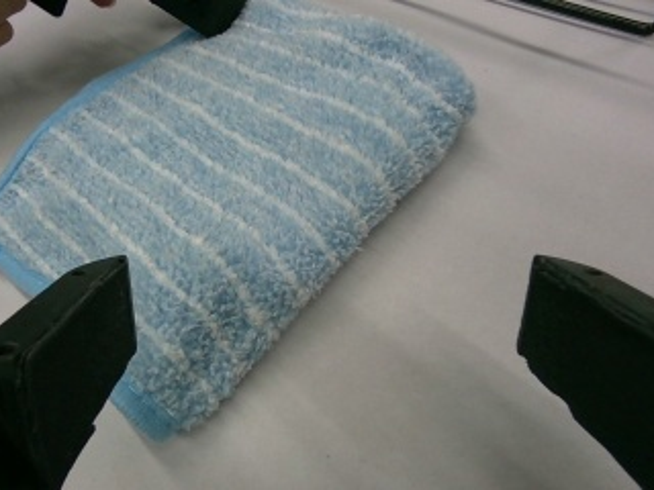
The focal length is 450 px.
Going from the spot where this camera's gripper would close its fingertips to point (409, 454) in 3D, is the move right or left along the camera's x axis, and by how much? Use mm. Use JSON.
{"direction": "right", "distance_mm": 23}

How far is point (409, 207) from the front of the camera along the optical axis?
157 millimetres

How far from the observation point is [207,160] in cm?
15.6

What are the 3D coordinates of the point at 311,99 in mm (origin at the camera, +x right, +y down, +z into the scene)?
(-6, -53, 162)

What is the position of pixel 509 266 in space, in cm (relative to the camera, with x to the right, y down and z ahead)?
(5.5, 0.7, 14.1)

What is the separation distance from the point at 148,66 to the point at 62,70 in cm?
8.5

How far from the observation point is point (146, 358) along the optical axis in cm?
12.1

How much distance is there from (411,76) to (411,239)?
58mm

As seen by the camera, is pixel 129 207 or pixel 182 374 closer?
pixel 182 374

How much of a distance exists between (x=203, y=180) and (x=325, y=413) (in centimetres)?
8.6

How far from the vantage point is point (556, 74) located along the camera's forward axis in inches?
7.16

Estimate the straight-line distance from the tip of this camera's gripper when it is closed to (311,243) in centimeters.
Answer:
2.4

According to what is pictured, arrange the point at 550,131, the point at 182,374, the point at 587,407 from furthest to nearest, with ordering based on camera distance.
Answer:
1. the point at 550,131
2. the point at 182,374
3. the point at 587,407

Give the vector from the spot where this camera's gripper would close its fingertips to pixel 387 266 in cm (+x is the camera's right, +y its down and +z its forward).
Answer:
(2.1, 0.1, 3.3)

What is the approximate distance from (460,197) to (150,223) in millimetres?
105

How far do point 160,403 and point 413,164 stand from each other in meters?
0.108

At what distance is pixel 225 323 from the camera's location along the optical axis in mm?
126

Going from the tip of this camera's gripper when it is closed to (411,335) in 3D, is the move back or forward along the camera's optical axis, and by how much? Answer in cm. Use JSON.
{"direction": "forward", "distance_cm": 2.1}

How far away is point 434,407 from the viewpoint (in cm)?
12.2

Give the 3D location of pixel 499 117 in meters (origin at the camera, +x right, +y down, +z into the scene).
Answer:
(0.065, -0.048, 0.174)

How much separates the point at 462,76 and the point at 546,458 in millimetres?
121

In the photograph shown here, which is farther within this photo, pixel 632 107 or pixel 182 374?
pixel 632 107

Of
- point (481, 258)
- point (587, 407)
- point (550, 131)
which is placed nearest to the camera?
point (587, 407)

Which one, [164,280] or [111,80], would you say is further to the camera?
[111,80]

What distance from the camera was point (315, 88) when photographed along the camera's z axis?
164 millimetres

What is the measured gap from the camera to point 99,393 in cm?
7.2

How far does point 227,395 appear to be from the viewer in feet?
0.414
